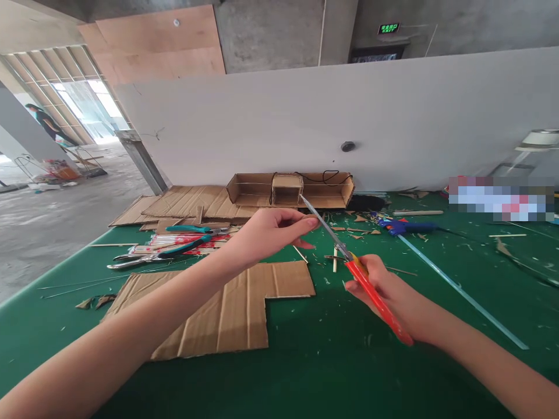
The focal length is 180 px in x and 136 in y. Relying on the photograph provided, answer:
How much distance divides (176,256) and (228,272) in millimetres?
242

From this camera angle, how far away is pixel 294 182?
457 millimetres

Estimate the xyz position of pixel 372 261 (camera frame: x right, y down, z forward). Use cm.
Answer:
(12.4, 9.2, 25.1)

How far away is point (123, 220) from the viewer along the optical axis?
1.592 feet

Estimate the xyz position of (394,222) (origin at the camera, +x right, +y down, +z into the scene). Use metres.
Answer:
(0.261, 0.040, 0.433)

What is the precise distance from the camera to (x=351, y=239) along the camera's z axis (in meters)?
0.42

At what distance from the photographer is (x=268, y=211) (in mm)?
218

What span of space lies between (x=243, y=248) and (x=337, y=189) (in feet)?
1.45

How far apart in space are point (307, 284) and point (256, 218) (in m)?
0.19

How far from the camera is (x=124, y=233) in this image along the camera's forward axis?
458mm

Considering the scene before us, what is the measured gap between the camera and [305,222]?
22.6 cm

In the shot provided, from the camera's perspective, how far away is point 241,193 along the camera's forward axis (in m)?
0.53

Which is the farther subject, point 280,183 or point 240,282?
point 280,183

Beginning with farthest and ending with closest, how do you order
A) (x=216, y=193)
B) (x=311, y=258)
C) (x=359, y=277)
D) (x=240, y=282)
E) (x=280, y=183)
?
(x=216, y=193)
(x=280, y=183)
(x=311, y=258)
(x=240, y=282)
(x=359, y=277)

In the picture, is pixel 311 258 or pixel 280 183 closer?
pixel 311 258

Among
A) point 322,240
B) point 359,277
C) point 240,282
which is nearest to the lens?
point 359,277

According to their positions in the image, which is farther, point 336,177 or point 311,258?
point 336,177

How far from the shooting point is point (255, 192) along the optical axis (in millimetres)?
526

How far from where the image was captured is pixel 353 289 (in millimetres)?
207

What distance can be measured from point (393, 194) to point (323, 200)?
10.30 inches

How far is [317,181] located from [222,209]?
0.888 feet

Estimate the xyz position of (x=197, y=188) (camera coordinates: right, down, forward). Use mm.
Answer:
(-275, -95, 597)

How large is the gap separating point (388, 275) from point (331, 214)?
29.2 cm
